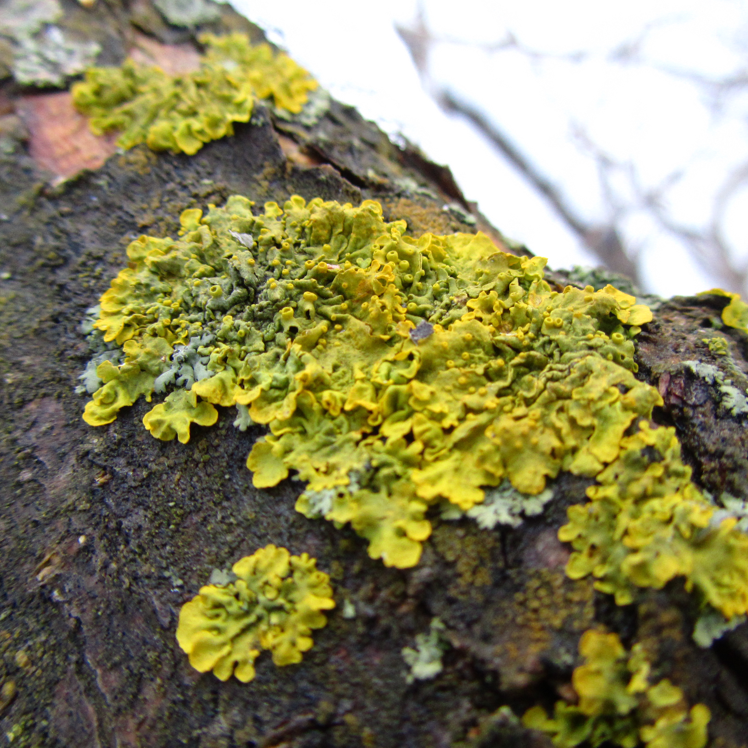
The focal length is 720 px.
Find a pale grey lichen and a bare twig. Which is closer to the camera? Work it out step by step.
Pale grey lichen: at (500, 507), depth ≈ 6.0 cm
Bare twig: at (500, 140), depth ≈ 27.8 cm
Comparison: 6.0 < 27.8
Closer: pale grey lichen
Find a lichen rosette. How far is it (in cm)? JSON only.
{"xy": [414, 385], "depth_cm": 6.4}
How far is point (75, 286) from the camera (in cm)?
8.5
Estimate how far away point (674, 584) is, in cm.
5.5
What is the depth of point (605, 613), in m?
0.06
